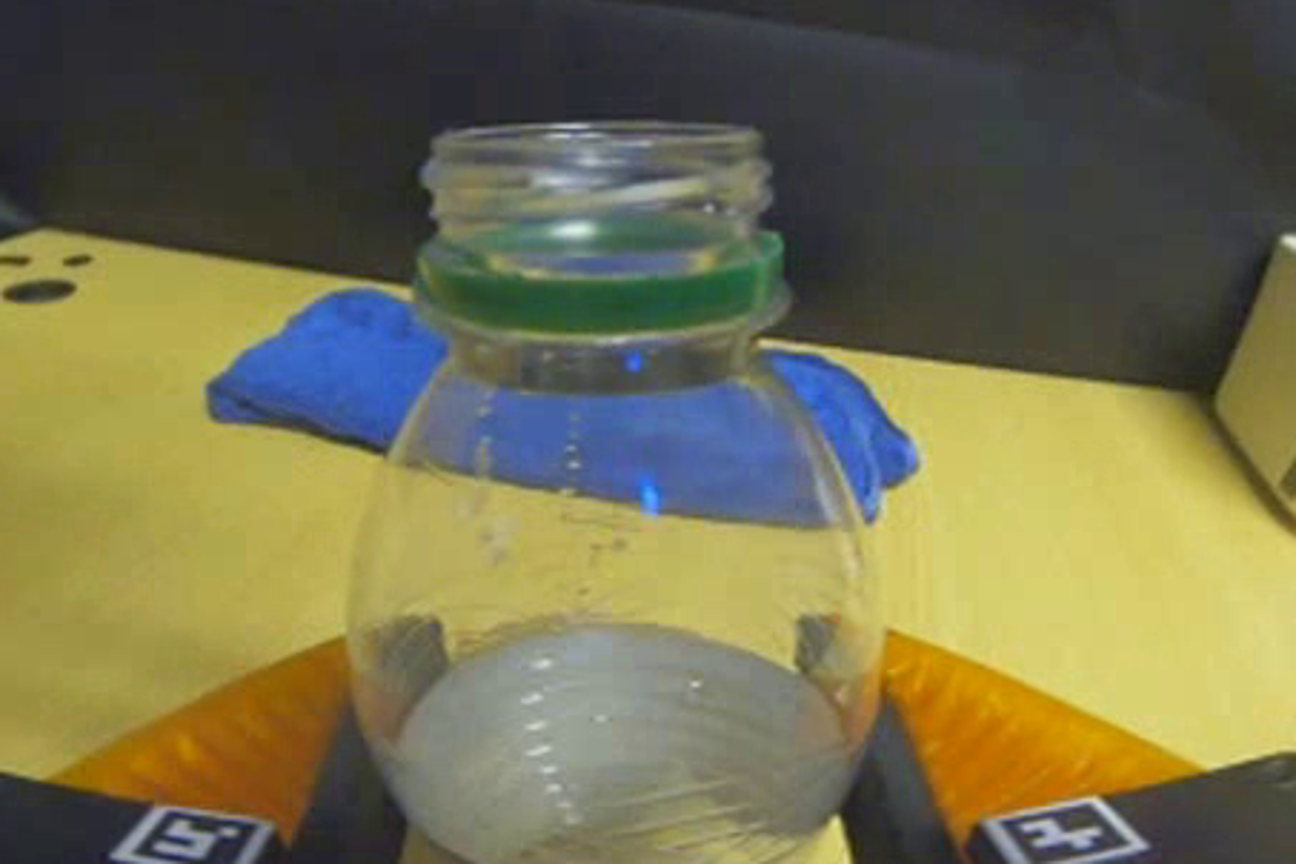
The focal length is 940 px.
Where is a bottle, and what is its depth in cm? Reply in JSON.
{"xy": [619, 605], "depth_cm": 9.0}
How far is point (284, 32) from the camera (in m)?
0.57
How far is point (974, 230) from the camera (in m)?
0.55
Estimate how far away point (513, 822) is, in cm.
9.3
